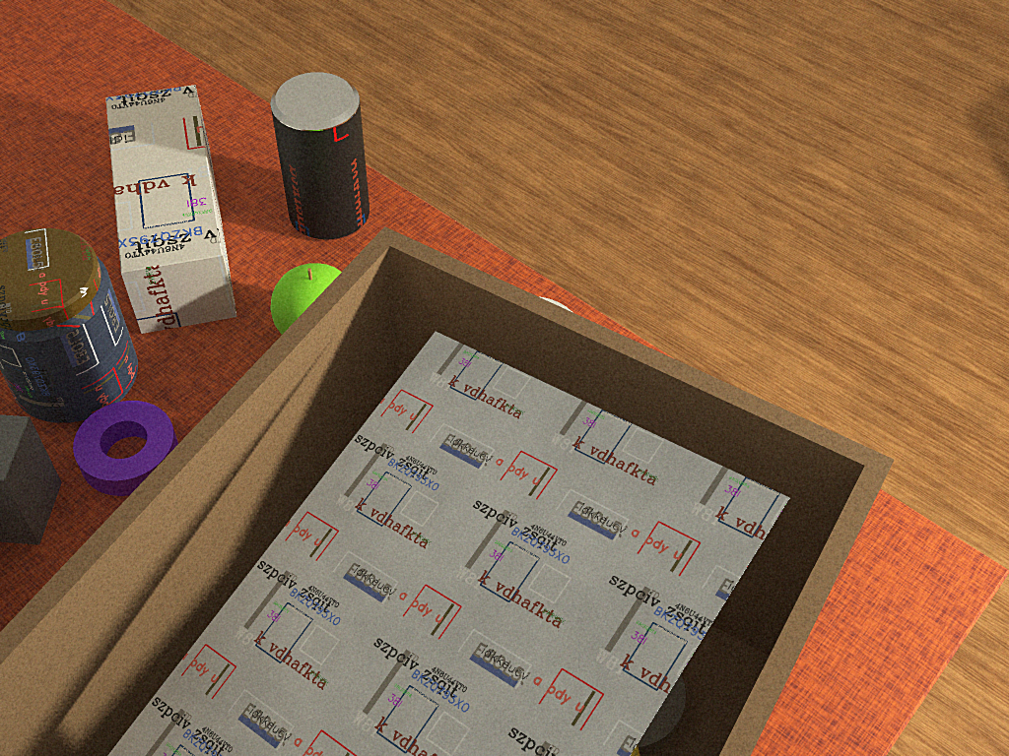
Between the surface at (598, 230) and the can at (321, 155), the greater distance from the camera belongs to the surface at (598, 230).
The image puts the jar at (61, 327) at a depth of 78.7 cm.
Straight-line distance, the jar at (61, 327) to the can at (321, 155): 23.2 cm.
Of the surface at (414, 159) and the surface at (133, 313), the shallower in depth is the surface at (133, 313).
